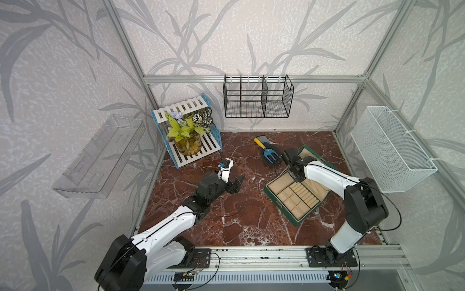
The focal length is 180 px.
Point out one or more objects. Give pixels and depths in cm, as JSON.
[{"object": "white blue slatted crate", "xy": [211, 142], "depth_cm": 114.3}, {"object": "black wire basket", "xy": [244, 96], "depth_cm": 107.8}, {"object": "white mesh basket", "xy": [396, 162], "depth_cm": 64.6}, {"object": "potted plant glass vase", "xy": [187, 131], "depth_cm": 88.1}]
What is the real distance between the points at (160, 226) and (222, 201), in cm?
44.2
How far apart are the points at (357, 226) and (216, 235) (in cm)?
57.6
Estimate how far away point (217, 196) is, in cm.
67.6
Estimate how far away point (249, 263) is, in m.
0.739
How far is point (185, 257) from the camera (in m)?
0.645
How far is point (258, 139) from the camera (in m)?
1.157
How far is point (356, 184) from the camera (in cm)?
49.7
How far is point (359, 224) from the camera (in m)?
0.472
